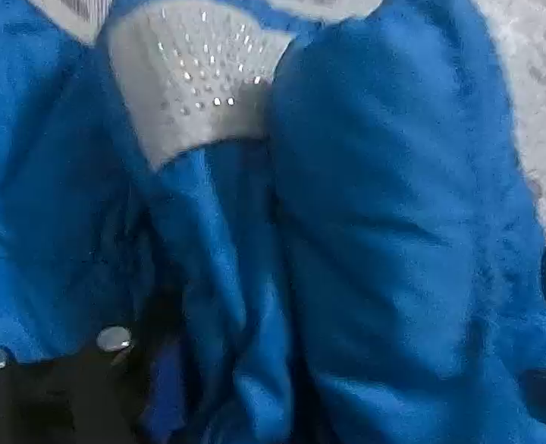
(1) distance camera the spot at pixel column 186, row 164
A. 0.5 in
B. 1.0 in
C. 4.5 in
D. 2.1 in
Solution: C. 4.5 in
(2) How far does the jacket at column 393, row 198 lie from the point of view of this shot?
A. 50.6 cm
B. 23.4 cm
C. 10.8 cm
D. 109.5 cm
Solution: C. 10.8 cm
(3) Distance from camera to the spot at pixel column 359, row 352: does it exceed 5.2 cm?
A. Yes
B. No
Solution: A. Yes
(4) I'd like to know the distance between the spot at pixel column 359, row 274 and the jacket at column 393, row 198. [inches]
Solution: 0.8 in.
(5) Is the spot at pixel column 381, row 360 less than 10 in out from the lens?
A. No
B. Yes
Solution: B. Yes
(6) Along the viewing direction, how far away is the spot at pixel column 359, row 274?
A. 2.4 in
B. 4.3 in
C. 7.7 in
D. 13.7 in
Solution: B. 4.3 in
